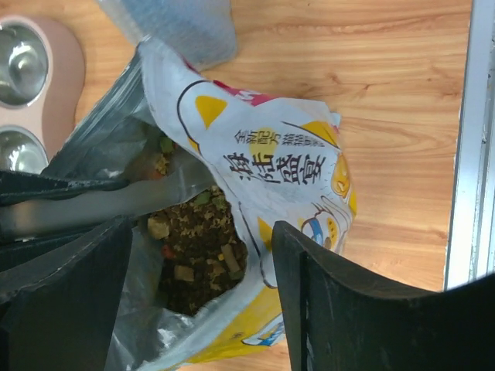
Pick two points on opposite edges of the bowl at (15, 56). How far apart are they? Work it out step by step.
Actual span: about 11.8 cm
Edges: (14, 22), (14, 107)
Span in pixels = 107 - 22 = 85 px
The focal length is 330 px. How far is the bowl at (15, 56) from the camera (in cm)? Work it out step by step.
Depth = focal length * actual span / span in pixels = 330 * 11.8 / 85 = 45.8 cm
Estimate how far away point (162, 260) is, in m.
0.336
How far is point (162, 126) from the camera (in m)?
0.180
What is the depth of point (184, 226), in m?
0.327
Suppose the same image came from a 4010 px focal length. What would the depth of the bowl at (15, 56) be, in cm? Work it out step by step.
Depth = focal length * actual span / span in pixels = 4010 * 11.8 / 85 = 556.7 cm
